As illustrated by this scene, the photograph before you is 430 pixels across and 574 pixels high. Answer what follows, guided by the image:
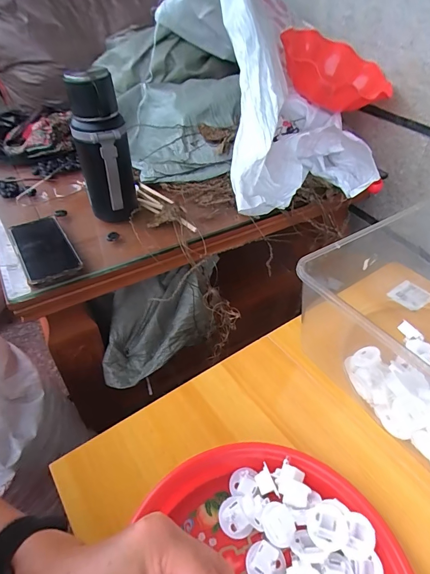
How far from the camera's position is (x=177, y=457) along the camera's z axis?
382mm

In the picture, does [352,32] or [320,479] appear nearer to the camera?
[320,479]

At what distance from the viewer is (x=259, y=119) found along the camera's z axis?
22.32 inches

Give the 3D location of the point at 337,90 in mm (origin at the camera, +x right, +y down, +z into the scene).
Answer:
(224, -359, 658)

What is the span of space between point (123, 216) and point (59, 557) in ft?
1.617

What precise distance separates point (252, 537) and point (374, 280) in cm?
42.0

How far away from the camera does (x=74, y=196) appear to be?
0.699 metres

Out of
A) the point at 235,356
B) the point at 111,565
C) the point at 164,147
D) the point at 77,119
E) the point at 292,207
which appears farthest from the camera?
the point at 164,147

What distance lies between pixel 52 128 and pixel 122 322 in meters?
0.439

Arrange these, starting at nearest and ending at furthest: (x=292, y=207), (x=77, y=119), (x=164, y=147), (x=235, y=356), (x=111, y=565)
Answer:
(x=111, y=565), (x=235, y=356), (x=77, y=119), (x=292, y=207), (x=164, y=147)

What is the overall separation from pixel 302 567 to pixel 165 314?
48.4cm

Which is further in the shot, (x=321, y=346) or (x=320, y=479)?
(x=321, y=346)

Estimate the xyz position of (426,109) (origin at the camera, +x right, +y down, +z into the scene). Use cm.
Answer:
(41.0, -34.4, 69.5)

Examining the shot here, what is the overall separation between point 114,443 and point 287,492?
0.607ft

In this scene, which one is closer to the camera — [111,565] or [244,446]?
[111,565]

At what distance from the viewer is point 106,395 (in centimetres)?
71.2

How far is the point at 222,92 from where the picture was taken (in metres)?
0.836

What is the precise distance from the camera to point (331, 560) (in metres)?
0.301

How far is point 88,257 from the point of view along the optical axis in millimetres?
562

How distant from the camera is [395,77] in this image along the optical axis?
0.732 m

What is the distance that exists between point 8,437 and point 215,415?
32.6cm

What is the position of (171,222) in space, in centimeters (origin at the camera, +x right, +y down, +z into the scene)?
(-7.4, -11.2, 62.0)

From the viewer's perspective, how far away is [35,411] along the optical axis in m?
0.571
